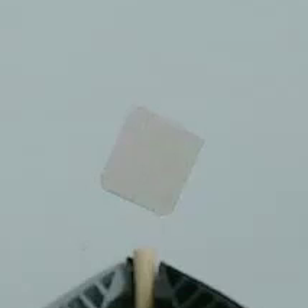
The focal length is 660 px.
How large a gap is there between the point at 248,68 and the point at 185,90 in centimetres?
4.4

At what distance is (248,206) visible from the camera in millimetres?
432

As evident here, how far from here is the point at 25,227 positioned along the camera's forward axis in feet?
1.292

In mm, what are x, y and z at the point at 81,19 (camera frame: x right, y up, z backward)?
(-42, 78, -386)

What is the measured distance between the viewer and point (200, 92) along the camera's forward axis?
0.407 meters

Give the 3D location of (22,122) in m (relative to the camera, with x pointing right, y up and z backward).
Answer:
(-0.076, 0.018, -0.385)

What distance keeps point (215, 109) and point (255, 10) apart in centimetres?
6.6

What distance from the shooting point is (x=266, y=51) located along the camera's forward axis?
41.6cm

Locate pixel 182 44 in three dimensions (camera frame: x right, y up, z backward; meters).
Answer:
(0.018, 0.067, -0.401)

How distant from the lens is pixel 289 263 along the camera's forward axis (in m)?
0.448

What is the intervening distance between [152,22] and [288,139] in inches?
4.66

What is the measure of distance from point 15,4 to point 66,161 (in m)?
0.093

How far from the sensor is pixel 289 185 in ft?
1.433

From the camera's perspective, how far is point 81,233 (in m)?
0.403

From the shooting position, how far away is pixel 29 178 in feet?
1.278

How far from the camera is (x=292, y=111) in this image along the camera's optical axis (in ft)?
1.399

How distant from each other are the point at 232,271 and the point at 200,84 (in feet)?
0.418
